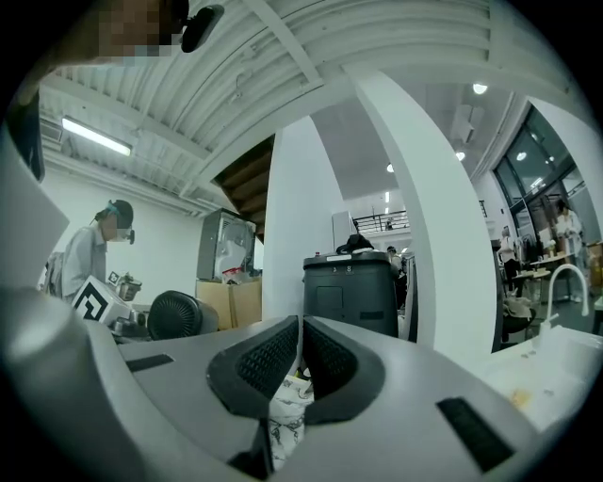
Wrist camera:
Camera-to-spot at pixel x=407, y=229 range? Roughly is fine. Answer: 480 centimetres
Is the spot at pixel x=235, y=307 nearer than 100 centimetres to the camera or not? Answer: Yes
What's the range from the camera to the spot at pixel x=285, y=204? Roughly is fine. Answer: 107 centimetres
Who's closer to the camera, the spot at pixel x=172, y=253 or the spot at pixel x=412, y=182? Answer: The spot at pixel x=412, y=182
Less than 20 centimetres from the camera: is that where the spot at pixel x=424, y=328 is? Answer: No
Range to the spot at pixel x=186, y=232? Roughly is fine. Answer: 257 centimetres
